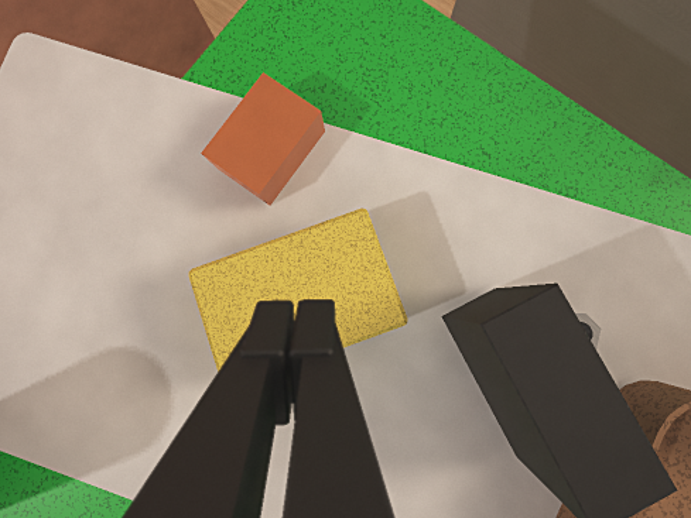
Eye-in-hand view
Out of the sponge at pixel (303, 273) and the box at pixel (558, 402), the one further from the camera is the sponge.
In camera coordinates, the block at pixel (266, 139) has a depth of 24.9 centimeters.
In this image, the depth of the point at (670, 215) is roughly 26.9 centimeters.
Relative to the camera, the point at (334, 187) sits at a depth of 27.7 centimeters.
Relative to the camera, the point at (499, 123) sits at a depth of 27.7 centimeters.
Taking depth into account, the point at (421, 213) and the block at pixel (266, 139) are 9.9 centimeters apart.
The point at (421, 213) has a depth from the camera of 27.4 centimeters.
